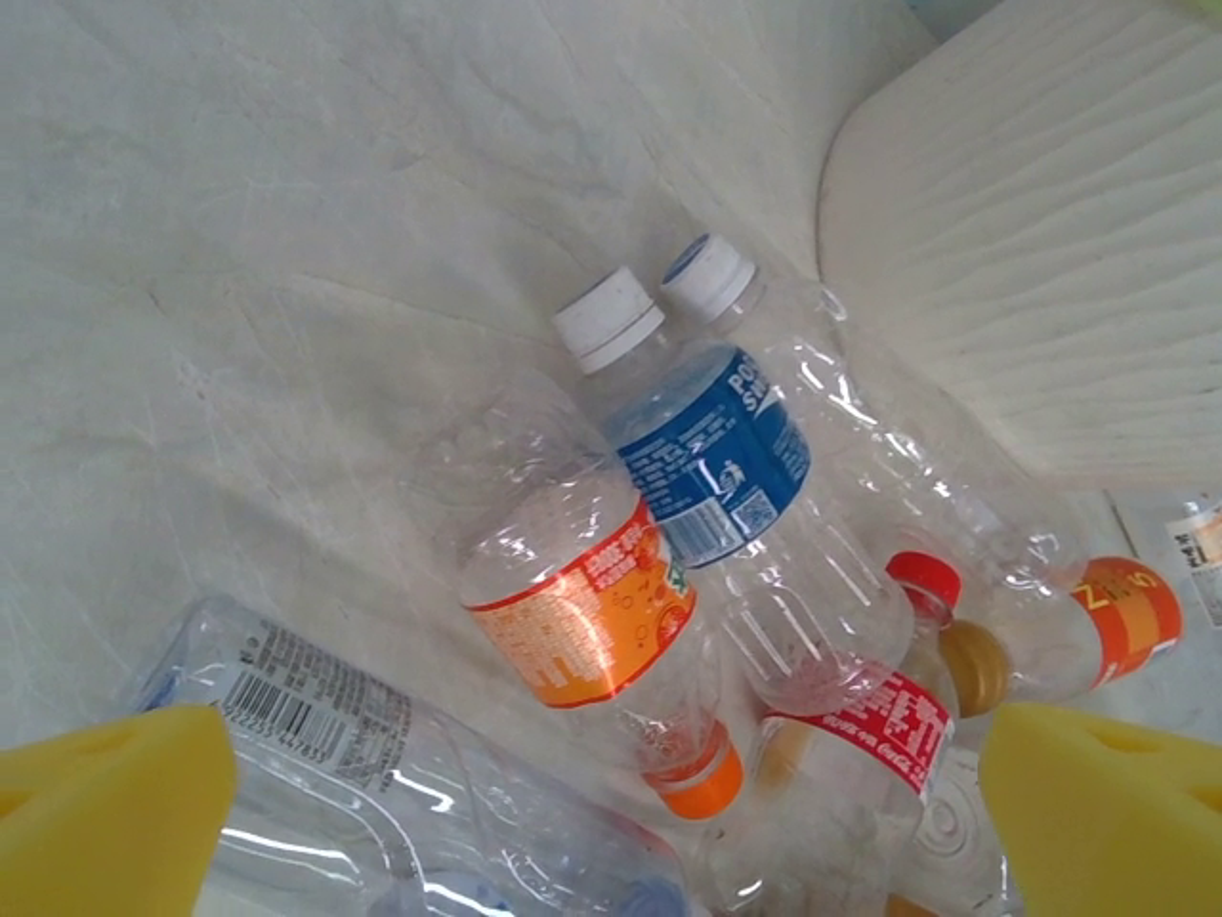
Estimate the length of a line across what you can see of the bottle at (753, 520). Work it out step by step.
Real size: about 16.1 cm
Endpoints: (605, 277), (860, 695)
Apparent size = sqrt((860 - 605)^2 + (695 - 277)^2) = 490 px
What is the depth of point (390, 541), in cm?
22.5
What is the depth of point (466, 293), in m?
0.248
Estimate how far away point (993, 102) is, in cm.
25.6
